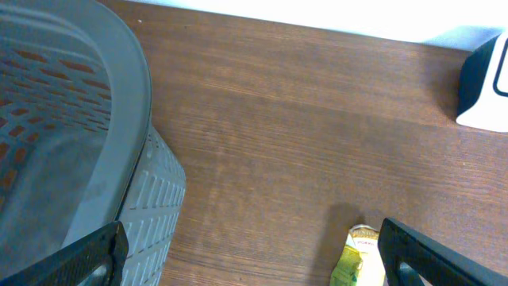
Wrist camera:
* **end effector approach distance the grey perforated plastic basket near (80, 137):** 28.0 cm
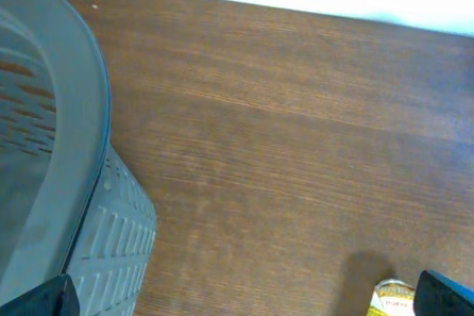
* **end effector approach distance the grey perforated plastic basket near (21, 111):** 19.7 cm
